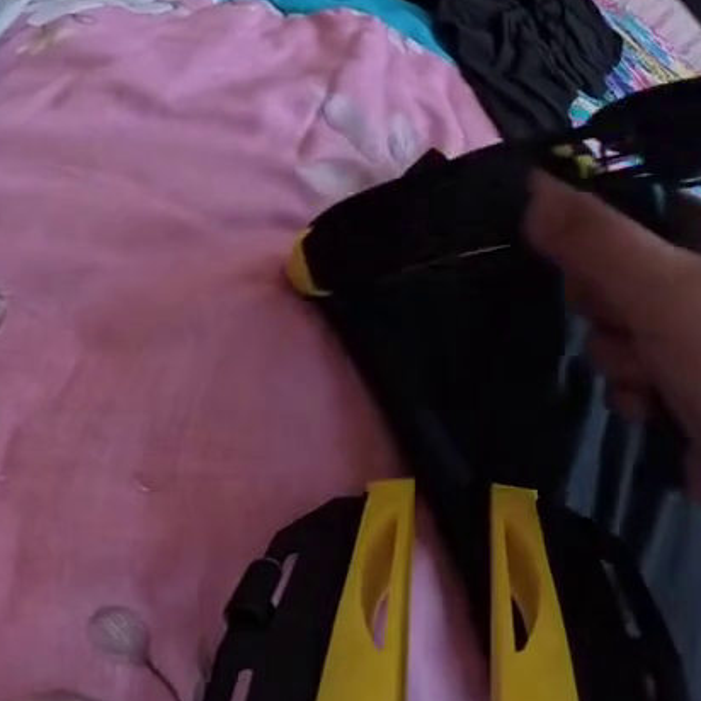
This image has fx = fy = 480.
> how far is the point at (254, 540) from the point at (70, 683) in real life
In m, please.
about 0.075 metres
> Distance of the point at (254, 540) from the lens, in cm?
about 14.7 centimetres
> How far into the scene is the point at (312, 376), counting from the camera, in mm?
about 185 millimetres
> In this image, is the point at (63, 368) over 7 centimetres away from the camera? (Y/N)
Y
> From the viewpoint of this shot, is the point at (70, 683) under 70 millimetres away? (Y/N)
N
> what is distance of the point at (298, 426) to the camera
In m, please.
about 0.173 metres
